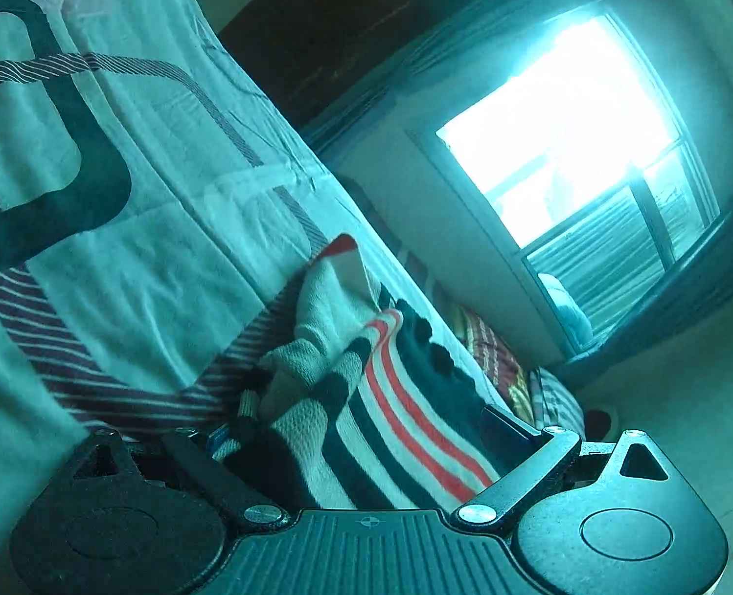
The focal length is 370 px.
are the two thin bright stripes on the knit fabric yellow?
no, they're red
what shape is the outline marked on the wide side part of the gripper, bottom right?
oval
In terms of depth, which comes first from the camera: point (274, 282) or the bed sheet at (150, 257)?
That would be the bed sheet at (150, 257).
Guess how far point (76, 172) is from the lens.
Point (76, 172) sits about 0.117 metres away.
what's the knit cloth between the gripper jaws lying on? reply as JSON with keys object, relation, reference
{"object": "knit cloth", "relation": "on", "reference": "bed"}
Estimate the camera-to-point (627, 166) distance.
Roughly 1.608 metres.
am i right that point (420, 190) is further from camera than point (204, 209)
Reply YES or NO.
YES
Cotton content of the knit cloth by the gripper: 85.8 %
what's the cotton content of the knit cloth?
85.8 %
